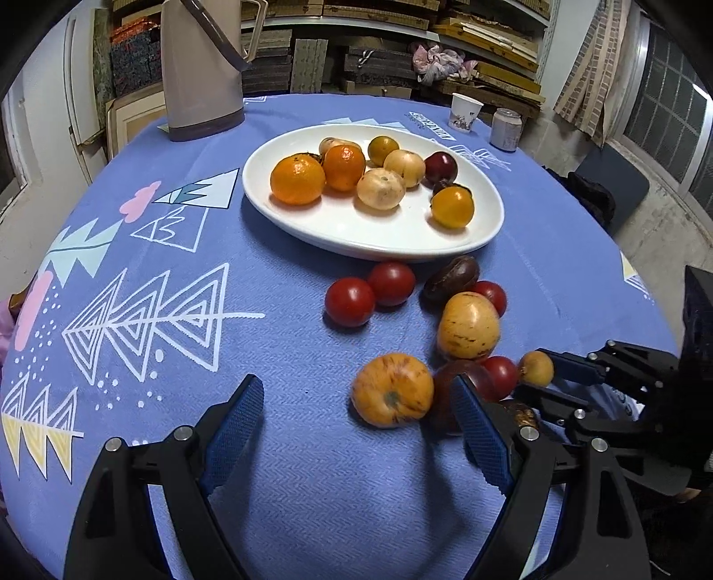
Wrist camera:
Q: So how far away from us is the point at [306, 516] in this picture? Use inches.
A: Its depth is about 4.1 in.
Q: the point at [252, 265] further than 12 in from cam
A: no
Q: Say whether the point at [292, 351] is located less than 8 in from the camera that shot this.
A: yes
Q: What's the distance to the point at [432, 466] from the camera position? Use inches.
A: It's 5.0 in away.
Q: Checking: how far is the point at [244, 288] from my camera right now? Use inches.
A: Depth: 7.1 in.
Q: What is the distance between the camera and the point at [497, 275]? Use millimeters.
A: Depth: 223 mm.
